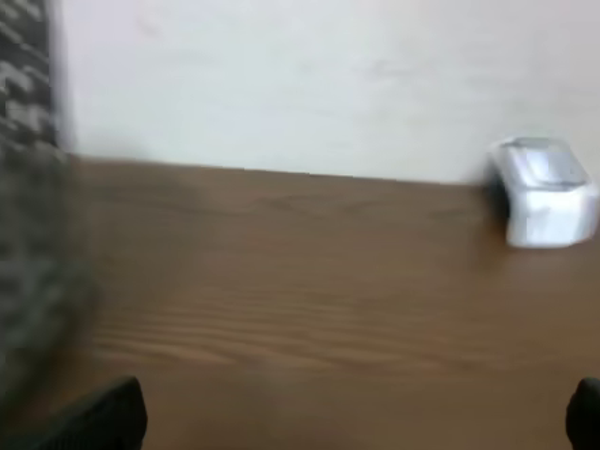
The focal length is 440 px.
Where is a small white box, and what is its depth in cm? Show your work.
Location: (553, 195)
Edge pixels: (505, 192), (599, 192)
Apparent span = 599 - 505 = 94 px
Actual span ≈ 10.3 cm
Distance = focal length * actual span / apparent span = 440 * 10.3 / 94 = 48.2 cm
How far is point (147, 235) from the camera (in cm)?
44.8
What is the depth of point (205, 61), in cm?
53.6
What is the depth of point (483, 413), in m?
0.301
